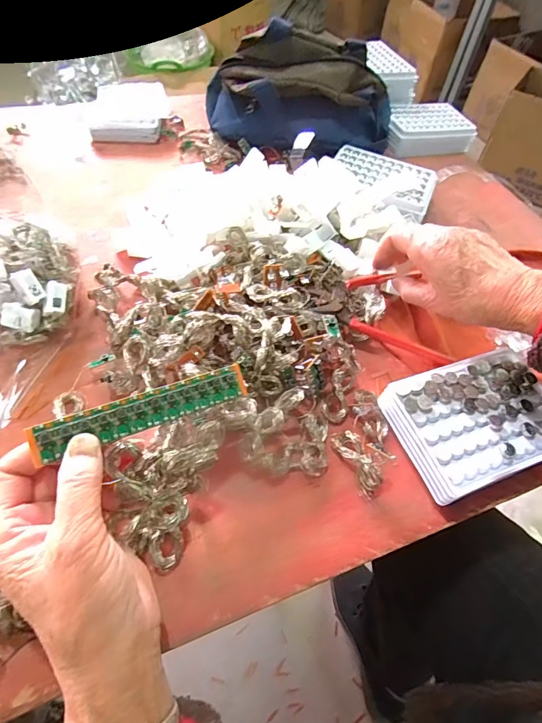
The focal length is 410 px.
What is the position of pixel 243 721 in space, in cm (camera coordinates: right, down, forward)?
(-4.2, 55.3, 63.2)

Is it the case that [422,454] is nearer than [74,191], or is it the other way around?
[422,454]

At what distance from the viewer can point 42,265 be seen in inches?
13.90

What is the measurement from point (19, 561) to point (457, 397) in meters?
0.307

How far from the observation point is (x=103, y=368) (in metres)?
0.341

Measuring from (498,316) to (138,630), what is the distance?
314 millimetres

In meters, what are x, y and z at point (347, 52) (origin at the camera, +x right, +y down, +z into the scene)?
(0.103, -0.418, 0.558)

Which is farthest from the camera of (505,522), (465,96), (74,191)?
(465,96)

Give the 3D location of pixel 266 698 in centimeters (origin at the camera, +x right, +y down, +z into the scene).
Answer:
(-0.6, 53.5, 65.3)

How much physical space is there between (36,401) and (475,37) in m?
1.992

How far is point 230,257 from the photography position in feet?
1.343

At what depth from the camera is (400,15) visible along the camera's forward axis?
190.0cm

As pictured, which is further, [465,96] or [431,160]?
[465,96]

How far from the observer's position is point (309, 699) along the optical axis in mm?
660

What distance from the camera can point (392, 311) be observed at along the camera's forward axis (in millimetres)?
409

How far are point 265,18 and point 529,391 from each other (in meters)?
2.197

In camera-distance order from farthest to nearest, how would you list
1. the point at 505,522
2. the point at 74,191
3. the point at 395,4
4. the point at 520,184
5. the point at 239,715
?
the point at 395,4 > the point at 520,184 > the point at 239,715 > the point at 74,191 > the point at 505,522

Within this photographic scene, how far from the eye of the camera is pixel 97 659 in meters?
0.185

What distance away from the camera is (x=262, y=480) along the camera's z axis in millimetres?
305

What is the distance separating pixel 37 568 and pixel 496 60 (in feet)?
6.421

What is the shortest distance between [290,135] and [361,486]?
0.454 m

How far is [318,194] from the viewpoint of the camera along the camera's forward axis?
446mm

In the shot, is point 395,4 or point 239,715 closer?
point 239,715
